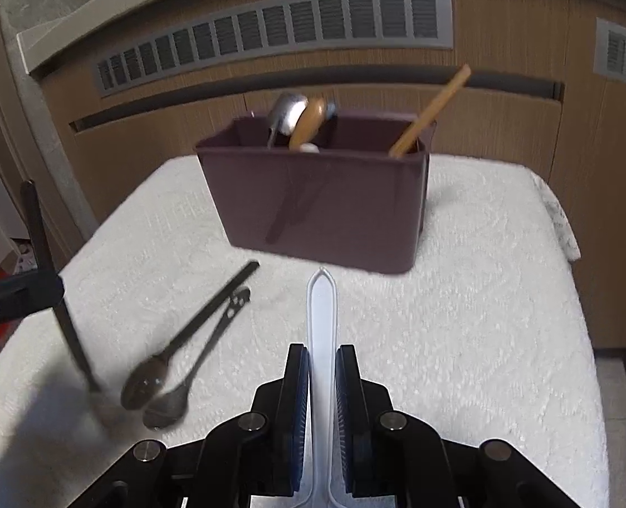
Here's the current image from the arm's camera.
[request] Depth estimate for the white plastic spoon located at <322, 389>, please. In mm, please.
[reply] ~113 mm
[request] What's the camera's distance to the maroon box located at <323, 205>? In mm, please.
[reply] ~248 mm
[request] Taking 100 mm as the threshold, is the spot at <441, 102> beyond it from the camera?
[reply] Yes
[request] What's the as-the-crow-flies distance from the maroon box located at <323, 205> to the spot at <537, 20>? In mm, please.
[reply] ~352 mm
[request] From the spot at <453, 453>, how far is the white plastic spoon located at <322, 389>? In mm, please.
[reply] ~55 mm
